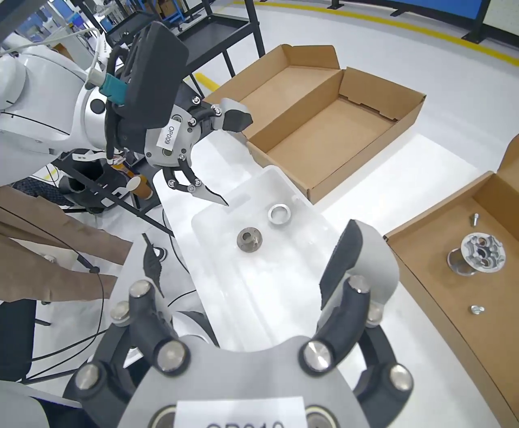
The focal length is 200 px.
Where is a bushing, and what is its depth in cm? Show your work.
Location: (249, 240)
Endpoints: (240, 249), (259, 230)
Size in the image = sqrt((259 - 240)^2 + (249 - 230)^2) = 27 px
True size ≈ 5.5 cm
Distance = focal length * true size / size in the image = 200 * 5.5 / 27 = 40.7 cm
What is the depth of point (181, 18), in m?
2.47
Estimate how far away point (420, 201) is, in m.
0.35
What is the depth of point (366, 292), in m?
0.07
